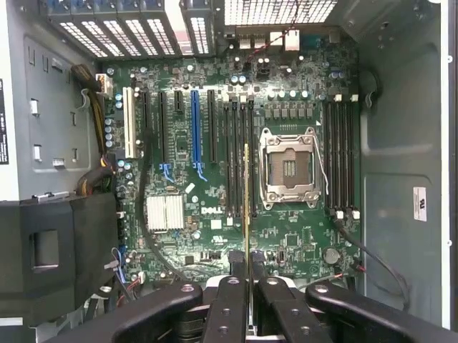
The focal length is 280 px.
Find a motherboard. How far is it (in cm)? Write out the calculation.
Location: (255, 167)
Edges: (117, 163), (358, 155)
Span in pixels = √((358 − 117)² + (163 − 155)²) = 241 px
Actual span ≈ 30.3 cm
Distance = focal length × actual span ÷ span in pixels = 280 × 30.3 ÷ 241 = 35.2 cm
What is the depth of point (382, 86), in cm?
30.9
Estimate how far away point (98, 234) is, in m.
0.29
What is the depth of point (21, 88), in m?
0.22
